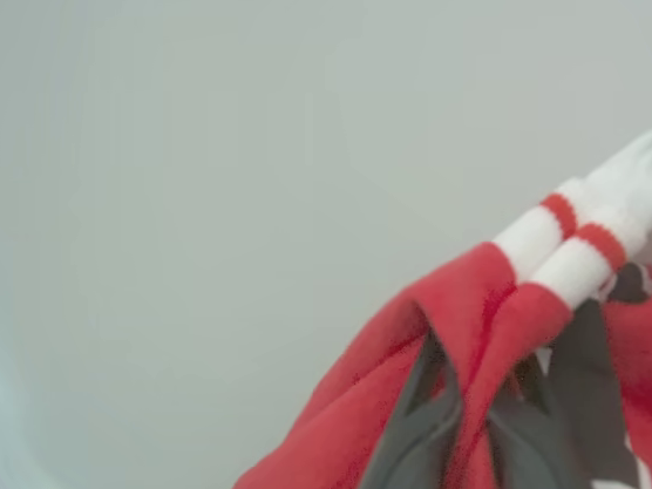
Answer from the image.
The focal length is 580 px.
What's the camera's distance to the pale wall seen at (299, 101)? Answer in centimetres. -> 46.9 cm
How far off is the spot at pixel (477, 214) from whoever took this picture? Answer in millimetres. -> 430 mm
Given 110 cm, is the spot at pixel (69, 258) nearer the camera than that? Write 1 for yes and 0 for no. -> 1
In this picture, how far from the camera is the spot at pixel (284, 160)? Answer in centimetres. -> 48.8 cm
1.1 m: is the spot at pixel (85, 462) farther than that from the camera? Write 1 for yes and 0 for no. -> 0
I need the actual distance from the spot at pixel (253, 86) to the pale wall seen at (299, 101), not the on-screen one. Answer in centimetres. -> 3.9 cm
